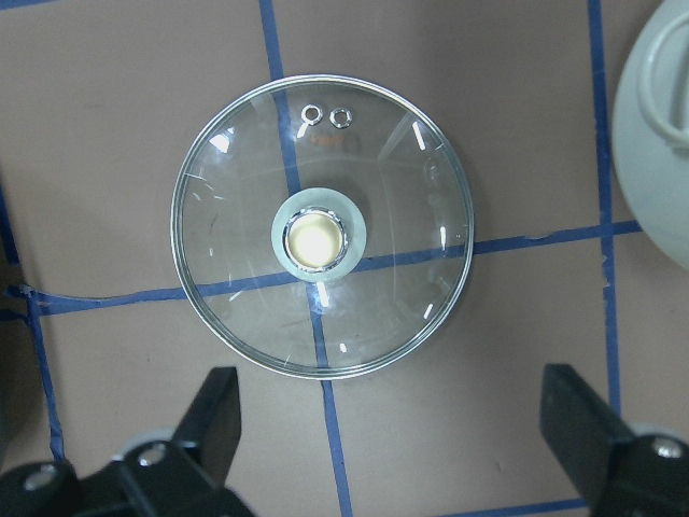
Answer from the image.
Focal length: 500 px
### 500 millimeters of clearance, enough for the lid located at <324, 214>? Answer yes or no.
yes

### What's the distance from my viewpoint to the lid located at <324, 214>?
Estimated at 34.1 centimeters.

